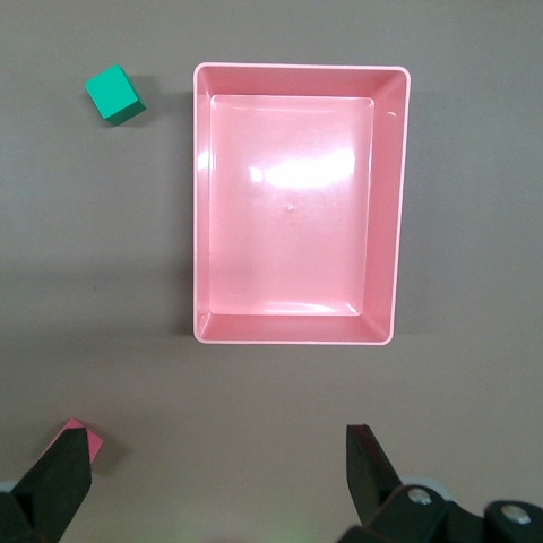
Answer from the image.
Vertical direction in the photo, the matte green cube at column 114, row 95 to the pink tray at column 397, row 204: down.
Taking the pink tray at column 397, row 204 as reference, the matte green cube at column 114, row 95 appears on the left side in the photo.
